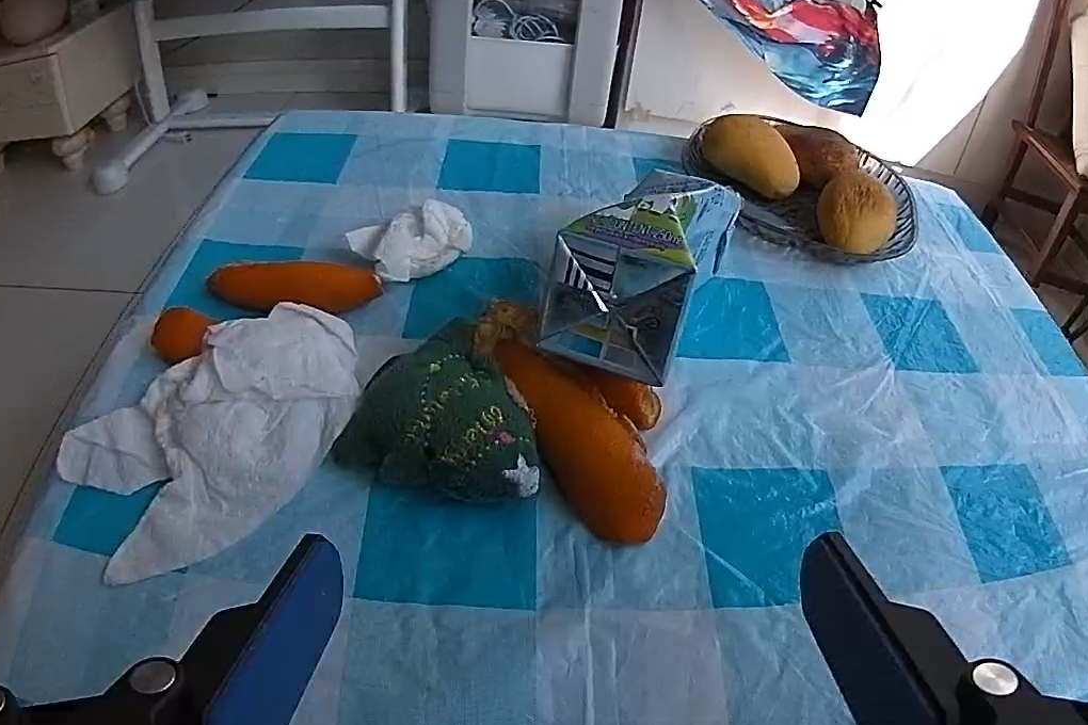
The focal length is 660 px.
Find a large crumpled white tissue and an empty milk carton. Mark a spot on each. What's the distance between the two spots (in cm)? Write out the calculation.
Large crumpled white tissue: at (232, 420), depth ≈ 19.8 cm
Empty milk carton: at (628, 293), depth ≈ 20.2 cm
Offset across the image ≈ 13.6 cm
Depth offset = 20.2 − 19.8 = 0.4 cm
Distance = √(offset across the image² + depth offset²) = √(13.6² + 0.4²) = 13.6 cm
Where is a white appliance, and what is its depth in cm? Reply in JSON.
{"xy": [527, 16], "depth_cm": 110.2}
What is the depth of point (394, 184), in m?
0.333
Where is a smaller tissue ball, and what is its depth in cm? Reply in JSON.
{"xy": [422, 236], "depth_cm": 28.4}
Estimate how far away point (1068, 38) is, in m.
0.958
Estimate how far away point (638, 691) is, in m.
0.169
